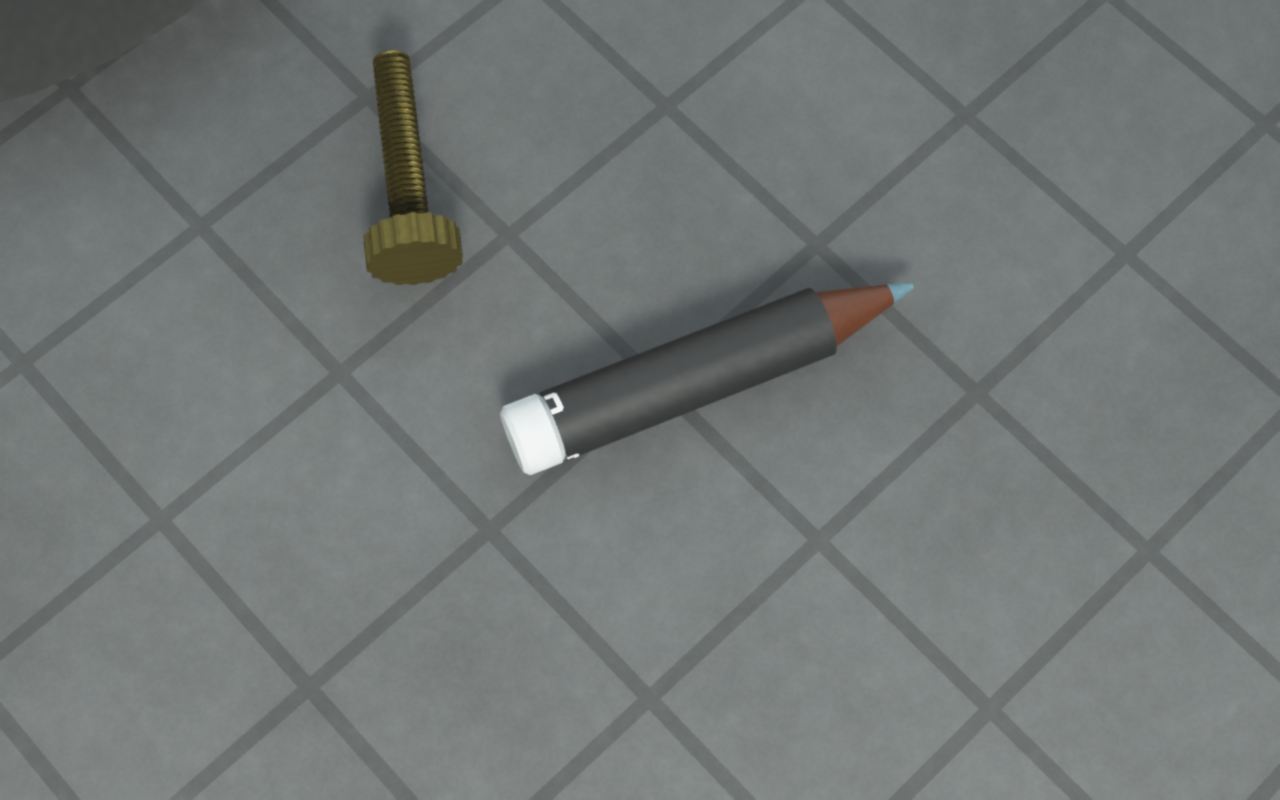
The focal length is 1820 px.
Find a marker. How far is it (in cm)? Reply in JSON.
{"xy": [688, 373], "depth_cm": 34.7}
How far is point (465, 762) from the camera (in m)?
0.333
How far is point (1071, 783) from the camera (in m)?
0.333
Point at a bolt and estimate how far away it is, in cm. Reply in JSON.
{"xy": [410, 227], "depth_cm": 35.2}
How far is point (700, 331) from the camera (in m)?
0.353
